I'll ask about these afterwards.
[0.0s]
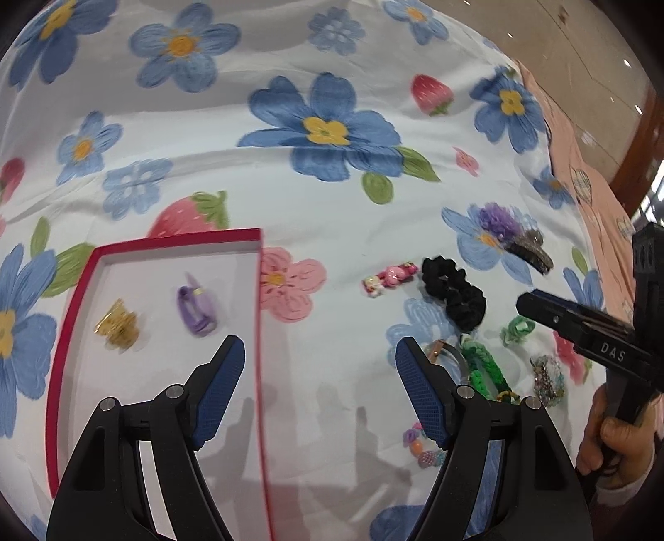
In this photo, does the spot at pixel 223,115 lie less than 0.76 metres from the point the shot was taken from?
Yes.

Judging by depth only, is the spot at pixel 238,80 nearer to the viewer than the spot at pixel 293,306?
No.

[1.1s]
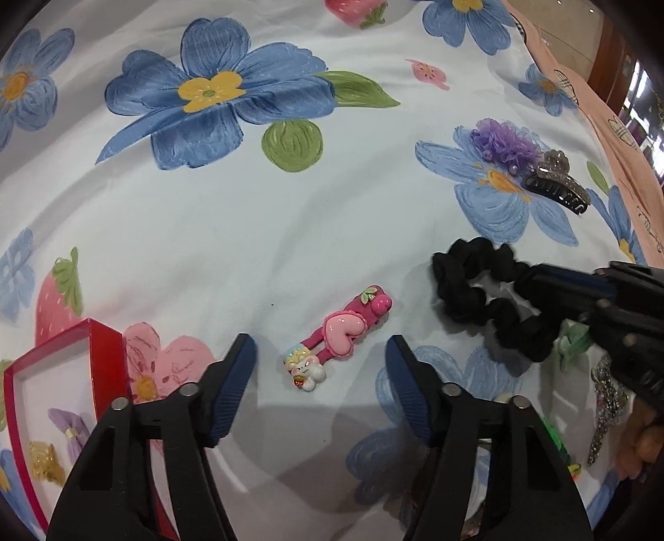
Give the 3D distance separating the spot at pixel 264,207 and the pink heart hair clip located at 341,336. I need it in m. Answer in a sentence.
The distance separating the spot at pixel 264,207 and the pink heart hair clip located at 341,336 is roughly 0.090 metres.

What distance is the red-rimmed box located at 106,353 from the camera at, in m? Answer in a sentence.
The red-rimmed box located at 106,353 appears at a camera distance of 0.097 metres.

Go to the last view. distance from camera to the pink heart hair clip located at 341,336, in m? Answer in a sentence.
The image puts the pink heart hair clip located at 341,336 at a depth of 0.110 metres.

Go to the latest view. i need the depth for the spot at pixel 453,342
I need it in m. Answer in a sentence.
The distance from the camera to the spot at pixel 453,342 is 0.115 metres.

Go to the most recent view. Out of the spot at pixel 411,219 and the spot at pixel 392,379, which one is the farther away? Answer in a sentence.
Comparing the spot at pixel 392,379 and the spot at pixel 411,219, the more distant object is the spot at pixel 411,219.

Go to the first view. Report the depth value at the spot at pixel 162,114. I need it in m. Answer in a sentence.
The camera's distance to the spot at pixel 162,114 comes out to 0.294 metres.

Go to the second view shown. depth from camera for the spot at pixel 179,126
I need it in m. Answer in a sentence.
The estimated depth of the spot at pixel 179,126 from the camera is 0.179 metres.

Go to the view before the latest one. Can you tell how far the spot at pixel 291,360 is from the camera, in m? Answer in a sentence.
From the look of it, the spot at pixel 291,360 is 0.192 metres from the camera.

